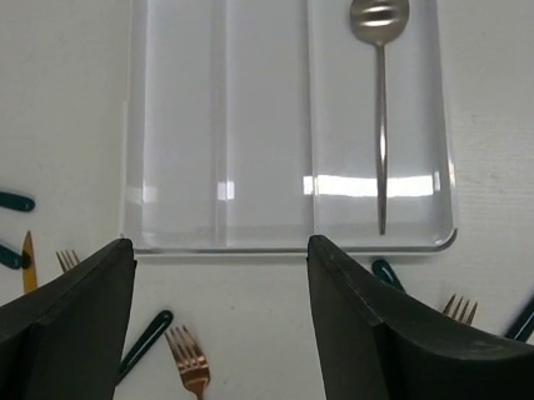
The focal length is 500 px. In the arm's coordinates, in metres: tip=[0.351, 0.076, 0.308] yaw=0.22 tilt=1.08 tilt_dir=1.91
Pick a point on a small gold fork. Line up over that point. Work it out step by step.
Small gold fork: pixel (191, 361)
Going straight down, the gripper lands at: (305, 269)
Offset right in the picture ≈ -0.099 m
Offset up in the picture ≈ -0.077 m
Picture right, in the arm's axes = (cos(yaw), sin(yaw)) = (cos(0.22), sin(0.22)) = (0.976, 0.218)
Picture up, in the arm's axes = (-sin(yaw), cos(yaw)) = (-0.218, 0.976)
Move = offset right × picture right + offset up × picture up = -0.099 × (0.976, 0.218) + (-0.077) × (-0.218, 0.976) = (-0.080, -0.097) m
Goal = tip + move = (0.351, 0.076) + (-0.080, -0.097) = (0.271, -0.021) m
Length of the move = √((-0.080)² + (-0.097)²) = 0.126 m
Already lined up (within 0.02 m)? 0.126 ≥ 0.02, so no
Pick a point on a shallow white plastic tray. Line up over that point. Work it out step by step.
Shallow white plastic tray: pixel (250, 108)
Going straight down, the gripper lands at: (305, 269)
Offset right in the picture ≈ -0.042 m
Offset up in the picture ≈ 0.143 m
Picture right, in the arm's axes = (cos(yaw), sin(yaw)) = (cos(0.22), sin(0.22)) = (0.976, 0.218)
Picture up, in the arm's axes = (-sin(yaw), cos(yaw)) = (-0.218, 0.976)
Move = offset right × picture right + offset up × picture up = -0.042 × (0.976, 0.218) + 0.143 × (-0.218, 0.976) = (-0.072, 0.130) m
Goal = tip + move = (0.351, 0.076) + (-0.072, 0.130) = (0.279, 0.206) m
Length of the move = √((-0.072)² + 0.130²) = 0.149 m
Already lined up (within 0.02 m)? 0.149 ≥ 0.02, so no
